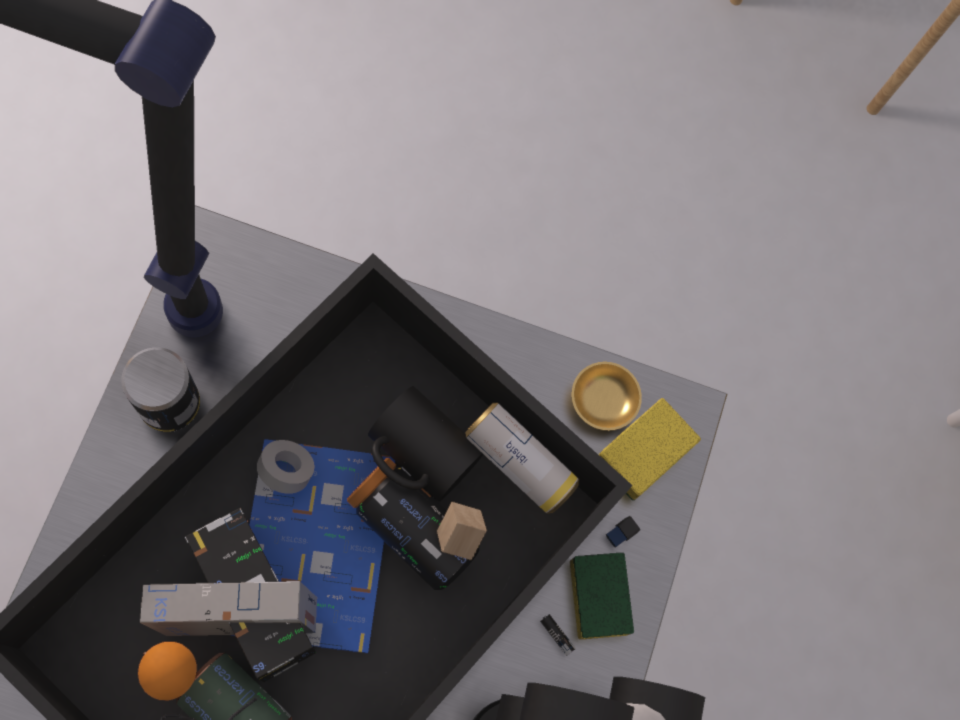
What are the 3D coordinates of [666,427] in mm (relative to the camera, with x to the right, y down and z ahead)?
(225, 82, 1496)

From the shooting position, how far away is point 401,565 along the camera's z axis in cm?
145.4

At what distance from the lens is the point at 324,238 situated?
2.455 meters

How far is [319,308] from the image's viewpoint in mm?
1413

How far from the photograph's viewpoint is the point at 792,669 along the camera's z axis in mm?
2293

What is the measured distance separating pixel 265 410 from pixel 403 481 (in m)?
0.222

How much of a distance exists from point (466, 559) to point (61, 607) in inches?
18.27

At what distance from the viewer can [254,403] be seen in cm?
144.3

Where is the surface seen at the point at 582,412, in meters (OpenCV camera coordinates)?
(0.126, 0.064, 1.517)

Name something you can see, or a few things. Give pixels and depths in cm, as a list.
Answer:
- box [225,606]: 131.7 cm
- bowl [606,395]: 153.6 cm

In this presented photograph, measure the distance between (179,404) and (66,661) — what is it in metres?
0.315

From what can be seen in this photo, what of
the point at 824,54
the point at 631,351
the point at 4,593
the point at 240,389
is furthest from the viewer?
the point at 824,54

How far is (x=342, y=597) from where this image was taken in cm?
142.5

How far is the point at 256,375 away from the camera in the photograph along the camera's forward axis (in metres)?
1.384

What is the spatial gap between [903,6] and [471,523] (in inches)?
76.00

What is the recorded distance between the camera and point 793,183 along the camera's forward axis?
101.72 inches

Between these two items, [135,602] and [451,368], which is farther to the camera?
[451,368]

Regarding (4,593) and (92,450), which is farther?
(4,593)
